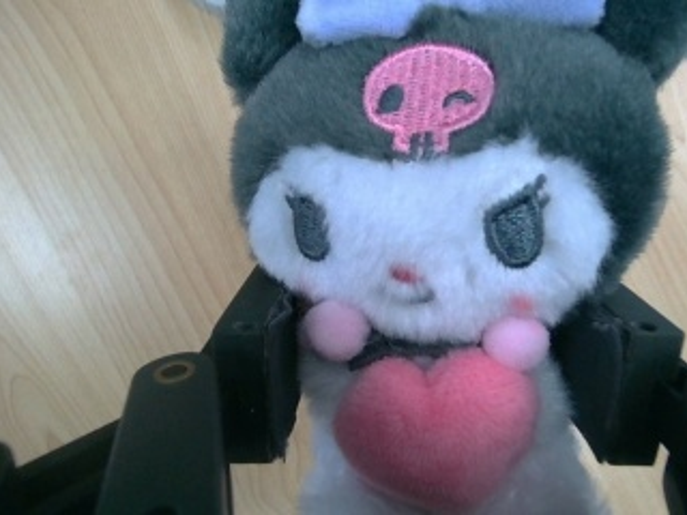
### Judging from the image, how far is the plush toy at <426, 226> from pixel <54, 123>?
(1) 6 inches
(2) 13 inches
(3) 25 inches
2

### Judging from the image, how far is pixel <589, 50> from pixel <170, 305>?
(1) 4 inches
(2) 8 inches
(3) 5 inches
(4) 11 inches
4

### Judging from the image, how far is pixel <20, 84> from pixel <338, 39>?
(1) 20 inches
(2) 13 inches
2

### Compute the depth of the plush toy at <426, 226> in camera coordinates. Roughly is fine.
3 inches

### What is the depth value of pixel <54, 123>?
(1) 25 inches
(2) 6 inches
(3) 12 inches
3

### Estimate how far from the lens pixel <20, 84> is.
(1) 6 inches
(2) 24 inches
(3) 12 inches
3

